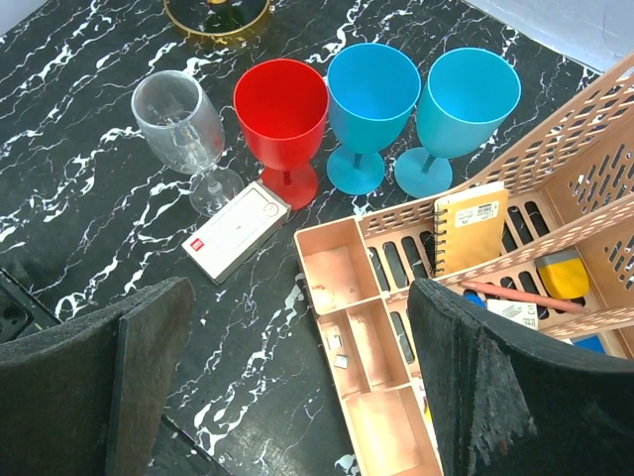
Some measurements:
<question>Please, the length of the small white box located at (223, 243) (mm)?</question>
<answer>Approximately 115 millimetres.</answer>
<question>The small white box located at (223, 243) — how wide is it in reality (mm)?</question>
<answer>Approximately 59 millimetres.</answer>
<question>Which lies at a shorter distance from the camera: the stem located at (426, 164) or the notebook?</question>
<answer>The notebook.</answer>
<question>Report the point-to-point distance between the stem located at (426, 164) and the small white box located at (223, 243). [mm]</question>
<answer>Approximately 262 millimetres.</answer>
